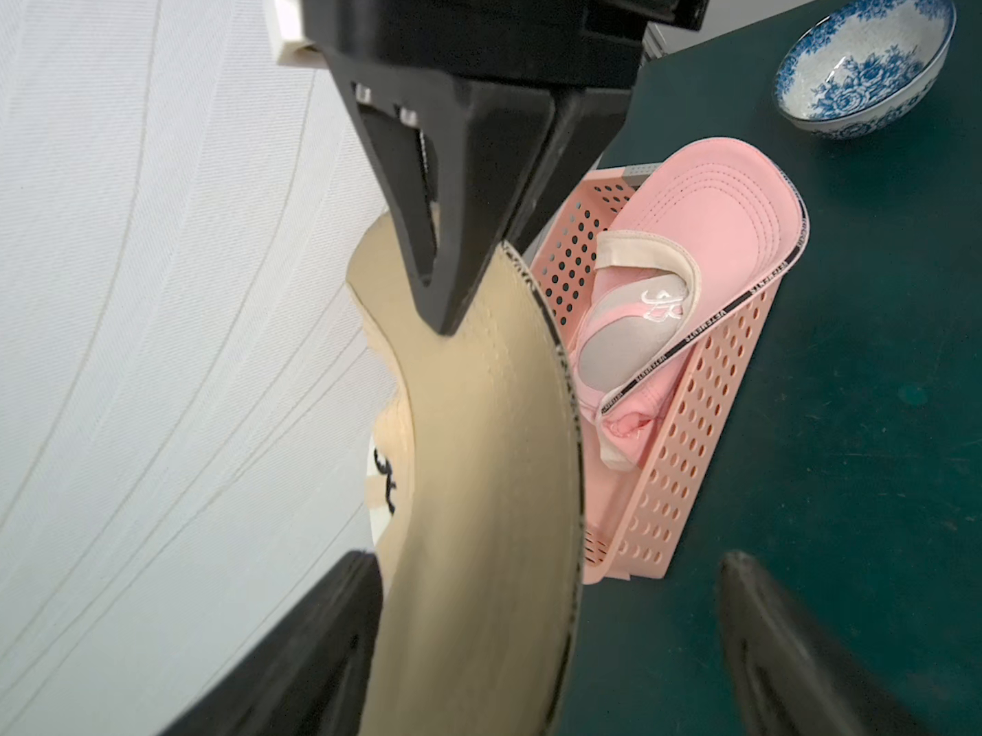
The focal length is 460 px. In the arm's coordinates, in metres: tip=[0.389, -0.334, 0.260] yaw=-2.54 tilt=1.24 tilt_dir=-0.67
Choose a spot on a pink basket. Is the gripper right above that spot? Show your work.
Pink basket: at (638, 505)
Spot straight below the gripper: (547, 579)
Gap right in the picture ≈ -0.076 m (as if seen from straight overhead; perspective puts the point's pixel right of the landing spot)
Gap up in the picture ≈ 0.069 m
Picture right, in the arm's axes = (cos(yaw), sin(yaw)) = (cos(-2.54), sin(-2.54)) = (-0.824, -0.566)
Picture up, in the arm's axes = (-sin(yaw), cos(yaw)) = (0.566, -0.824)
Move = gap right × picture right + gap up × picture up = -0.076 × (-0.824, -0.566) + 0.069 × (0.566, -0.824) = (0.102, -0.014) m
Target = tip + move = (0.389, -0.334) + (0.102, -0.014) = (0.491, -0.348) m
Length of the move = √(0.102² + (-0.014)²) = 0.103 m
Lined up (within 0.02 m)? 0.103 ≥ 0.02, so no
